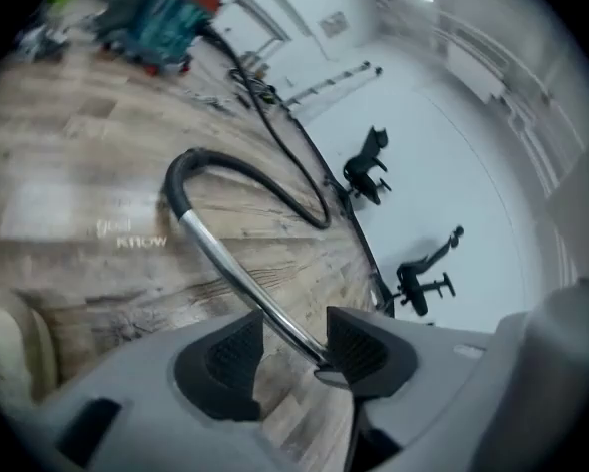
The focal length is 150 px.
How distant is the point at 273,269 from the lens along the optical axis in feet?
1.386

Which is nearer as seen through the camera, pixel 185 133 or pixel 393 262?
pixel 185 133

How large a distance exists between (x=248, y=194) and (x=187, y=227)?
303mm

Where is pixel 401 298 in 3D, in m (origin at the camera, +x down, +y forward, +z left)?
(0.706, 1.451, -1.214)

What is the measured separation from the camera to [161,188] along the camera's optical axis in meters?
0.243

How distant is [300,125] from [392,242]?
2.593 metres

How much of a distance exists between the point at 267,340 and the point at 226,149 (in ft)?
2.003

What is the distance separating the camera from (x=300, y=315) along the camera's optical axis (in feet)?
1.371

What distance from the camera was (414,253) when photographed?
1700 mm

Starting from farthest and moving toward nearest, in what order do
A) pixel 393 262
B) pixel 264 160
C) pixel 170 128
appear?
pixel 393 262, pixel 264 160, pixel 170 128

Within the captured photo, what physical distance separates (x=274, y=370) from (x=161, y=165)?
51.7 cm

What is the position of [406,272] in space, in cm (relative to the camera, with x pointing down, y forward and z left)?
(36.6, 132.5, -113.8)

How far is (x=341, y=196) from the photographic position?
1.926 m

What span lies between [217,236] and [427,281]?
232.1 cm

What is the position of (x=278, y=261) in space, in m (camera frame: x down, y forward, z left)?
(0.077, 0.457, 0.047)

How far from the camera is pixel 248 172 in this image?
52.0 centimetres

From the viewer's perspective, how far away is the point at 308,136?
8.091 feet

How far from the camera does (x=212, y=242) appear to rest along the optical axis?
0.586 feet

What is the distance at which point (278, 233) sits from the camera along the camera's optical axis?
52.4 centimetres

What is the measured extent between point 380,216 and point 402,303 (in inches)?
44.95

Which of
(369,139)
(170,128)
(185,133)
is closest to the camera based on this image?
(170,128)

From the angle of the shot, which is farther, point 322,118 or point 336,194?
point 322,118

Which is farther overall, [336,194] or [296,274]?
[336,194]
